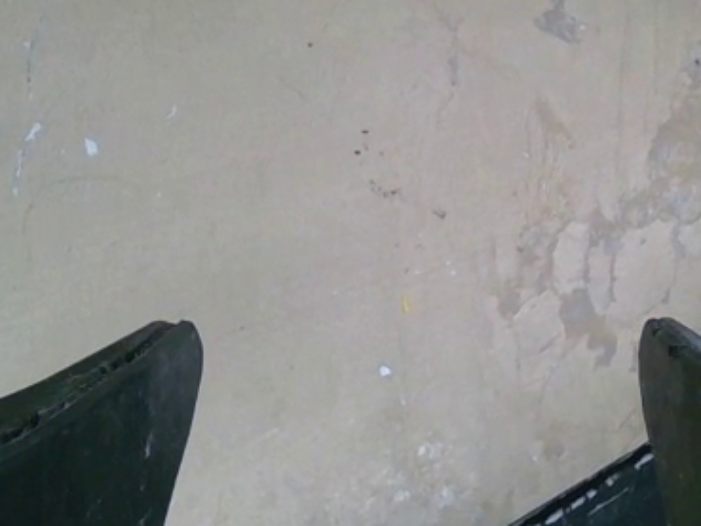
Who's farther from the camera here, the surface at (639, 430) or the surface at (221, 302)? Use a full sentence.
Comparing the surface at (639, 430) with the surface at (221, 302), the object at greater depth is the surface at (639, 430).

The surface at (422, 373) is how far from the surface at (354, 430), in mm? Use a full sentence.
The distance separating the surface at (354, 430) and the surface at (422, 373) is roughly 44 millimeters.

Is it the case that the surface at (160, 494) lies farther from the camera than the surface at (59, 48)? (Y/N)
N

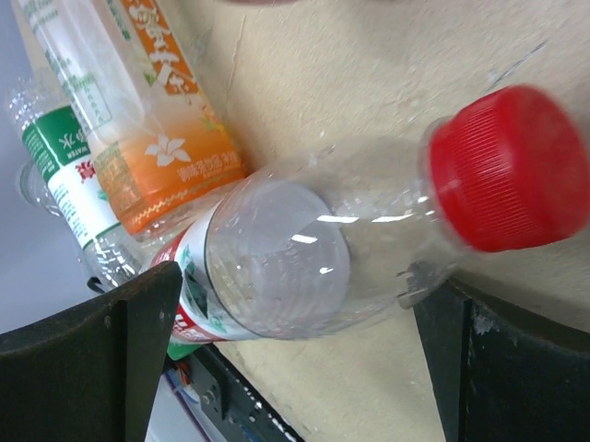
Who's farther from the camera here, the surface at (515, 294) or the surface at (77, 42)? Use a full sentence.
Comparing the surface at (515, 294) with the surface at (77, 42), the object at greater depth is the surface at (77, 42).

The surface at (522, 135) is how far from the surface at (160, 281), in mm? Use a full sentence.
The distance separating the surface at (160, 281) and the surface at (522, 135) is roughly 107 millimeters.

